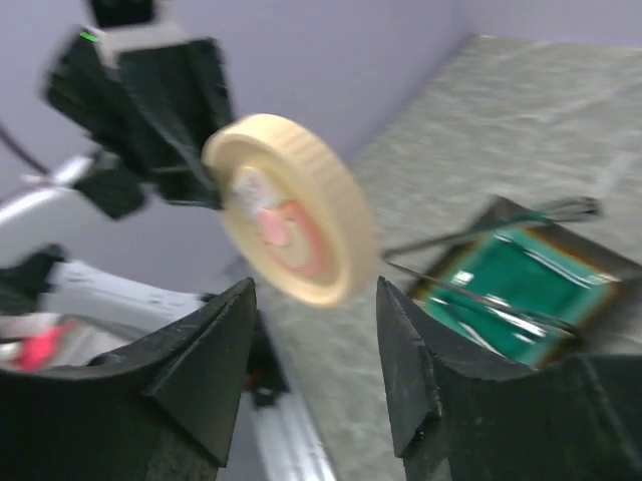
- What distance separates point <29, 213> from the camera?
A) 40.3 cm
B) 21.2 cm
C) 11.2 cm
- A)
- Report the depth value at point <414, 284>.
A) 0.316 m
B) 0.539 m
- B)
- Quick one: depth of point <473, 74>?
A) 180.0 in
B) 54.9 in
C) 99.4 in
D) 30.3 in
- D)
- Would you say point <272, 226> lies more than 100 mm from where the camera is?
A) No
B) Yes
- B)
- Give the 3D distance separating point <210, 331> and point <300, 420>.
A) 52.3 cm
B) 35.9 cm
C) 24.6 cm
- A)
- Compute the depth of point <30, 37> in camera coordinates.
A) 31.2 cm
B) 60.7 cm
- B)
